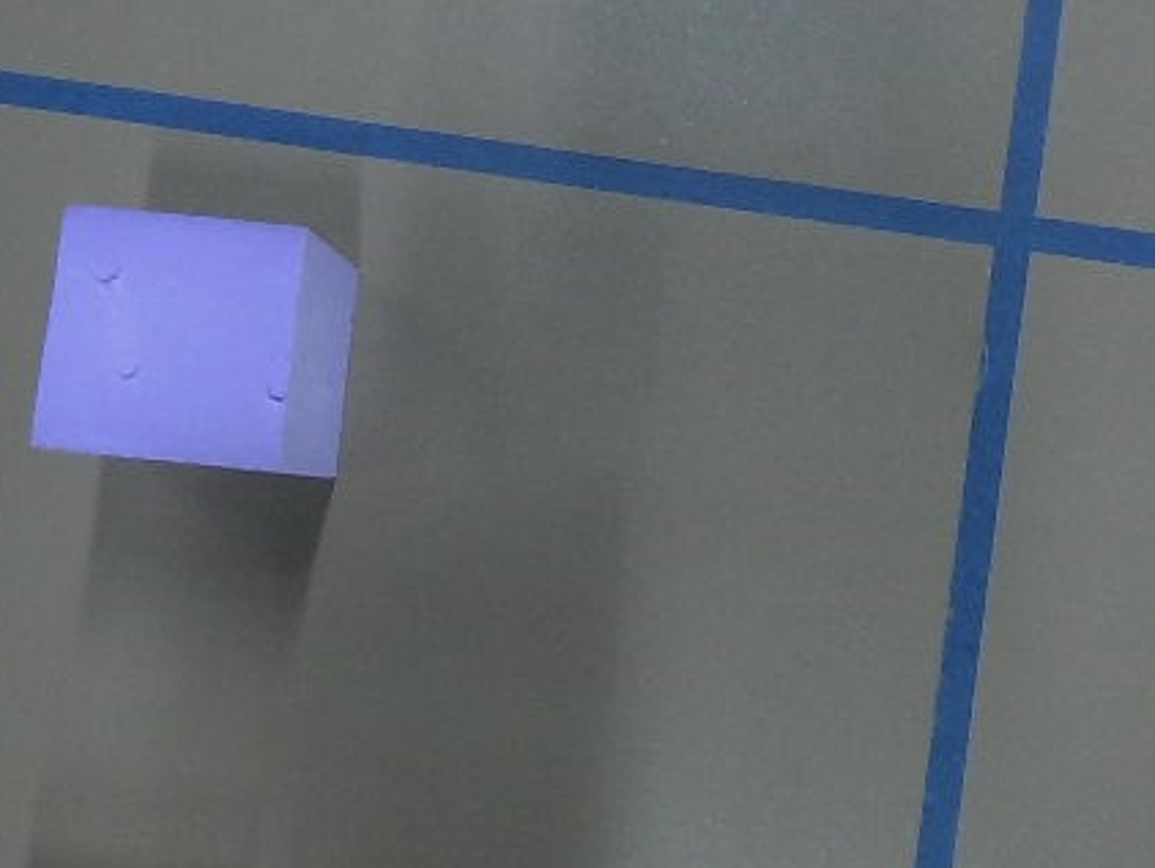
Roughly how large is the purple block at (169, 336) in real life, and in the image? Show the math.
Physical span ~ 7.7 cm
Opposite edges: (49, 324), (346, 356)
Apparent span = sqrt((346 - 49)**2 + (356 - 324)**2) = 299 px
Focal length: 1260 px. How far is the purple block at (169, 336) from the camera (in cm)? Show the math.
Distance = focal length * physical span / apparent span = 1260 * 7.7 / 299 = 32.4 cm
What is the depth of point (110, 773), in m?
0.355
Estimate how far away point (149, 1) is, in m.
0.379
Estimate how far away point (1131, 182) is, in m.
0.360
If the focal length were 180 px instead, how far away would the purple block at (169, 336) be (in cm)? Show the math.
Distance = focal length * physical span / apparent span = 180 * 7.7 / 299 = 4.6 cm
